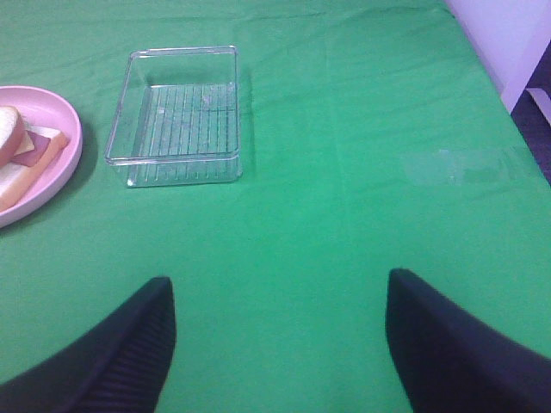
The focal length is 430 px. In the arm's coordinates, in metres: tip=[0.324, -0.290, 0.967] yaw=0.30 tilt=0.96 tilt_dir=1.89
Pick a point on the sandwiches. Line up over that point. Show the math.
Sandwiches: at (21, 154)
Going straight down, the gripper lands: below the image
Offset right in the image ≈ -0.262 m
Offset up in the image ≈ 0.244 m
Image right, in the arm's axes = (cos(yaw), sin(yaw)) = (cos(0.30), sin(0.30)) = (0.955, 0.296)
Image up, in the arm's axes = (-sin(yaw), cos(yaw)) = (-0.296, 0.955)
Move = offset right × image right + offset up × image up = -0.262 × (0.955, 0.296) + 0.244 × (-0.296, 0.955) = (-0.322, 0.155) m
Goal = tip + move = (0.324, -0.290) + (-0.322, 0.155) = (0.002, -0.135) m
Distance to move = √((-0.322)² + 0.155²) = 0.357 m
Lined up before the move (within 0.02 m)? 0.357 ≥ 0.02, so no
